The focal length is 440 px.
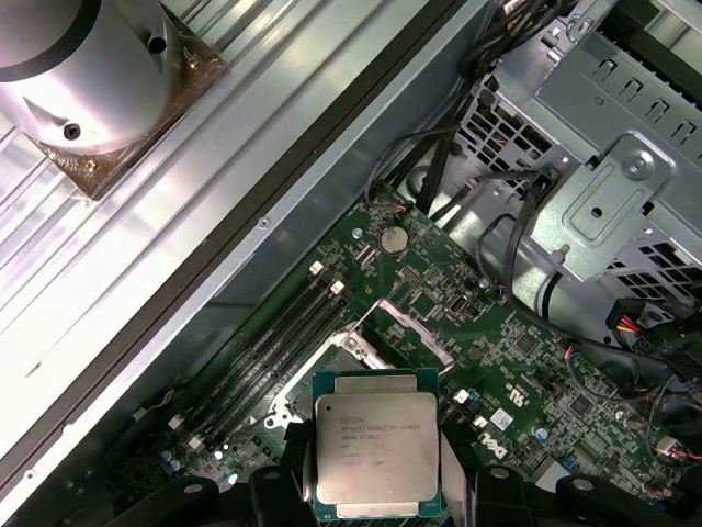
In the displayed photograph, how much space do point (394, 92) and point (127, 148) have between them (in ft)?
0.859

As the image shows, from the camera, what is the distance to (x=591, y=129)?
246mm

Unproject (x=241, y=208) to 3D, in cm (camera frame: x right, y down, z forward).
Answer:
(-4.5, -2.5, 17.9)

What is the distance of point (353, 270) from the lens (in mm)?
325

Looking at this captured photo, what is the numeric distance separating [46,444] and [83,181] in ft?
0.810

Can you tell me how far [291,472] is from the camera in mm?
106

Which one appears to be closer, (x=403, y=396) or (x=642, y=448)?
(x=403, y=396)

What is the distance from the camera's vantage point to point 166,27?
33.5 centimetres

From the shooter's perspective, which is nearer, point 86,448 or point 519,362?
point 86,448

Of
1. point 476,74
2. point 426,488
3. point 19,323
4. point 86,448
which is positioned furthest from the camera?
point 19,323

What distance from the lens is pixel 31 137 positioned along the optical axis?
0.339 metres

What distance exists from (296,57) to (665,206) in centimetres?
28.6

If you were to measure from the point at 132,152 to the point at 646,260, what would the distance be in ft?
1.268

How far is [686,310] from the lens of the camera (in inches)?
9.11

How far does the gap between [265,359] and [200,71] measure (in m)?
0.238

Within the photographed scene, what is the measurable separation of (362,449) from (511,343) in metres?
0.204

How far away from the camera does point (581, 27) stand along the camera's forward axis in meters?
0.202

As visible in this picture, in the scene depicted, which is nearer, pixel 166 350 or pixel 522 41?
pixel 166 350

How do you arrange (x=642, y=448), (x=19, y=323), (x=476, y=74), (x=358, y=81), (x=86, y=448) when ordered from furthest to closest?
1. (x=19, y=323)
2. (x=642, y=448)
3. (x=476, y=74)
4. (x=86, y=448)
5. (x=358, y=81)

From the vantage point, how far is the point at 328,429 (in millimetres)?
149

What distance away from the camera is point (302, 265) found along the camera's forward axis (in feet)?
1.059

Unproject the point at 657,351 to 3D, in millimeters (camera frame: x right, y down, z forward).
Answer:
(167, 45, 234)

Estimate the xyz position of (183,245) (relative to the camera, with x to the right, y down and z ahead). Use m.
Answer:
(-0.134, -0.019, 0.348)
